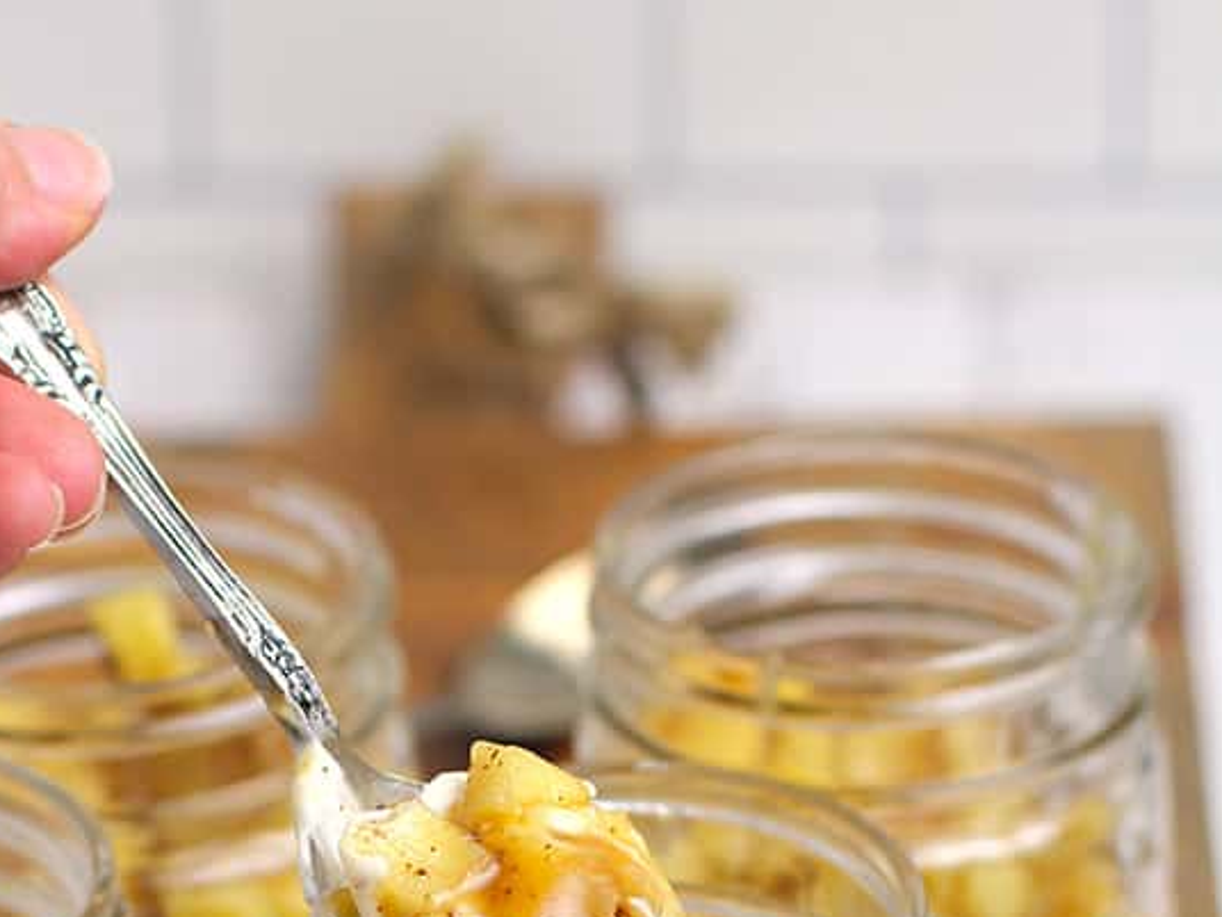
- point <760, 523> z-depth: 67.8cm
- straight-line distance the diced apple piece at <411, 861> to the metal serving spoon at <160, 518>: 5.7cm
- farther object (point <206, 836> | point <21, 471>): point <206, 836>
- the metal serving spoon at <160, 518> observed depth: 56.2cm
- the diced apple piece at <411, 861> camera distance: 53.4cm
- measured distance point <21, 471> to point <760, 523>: 16.3cm
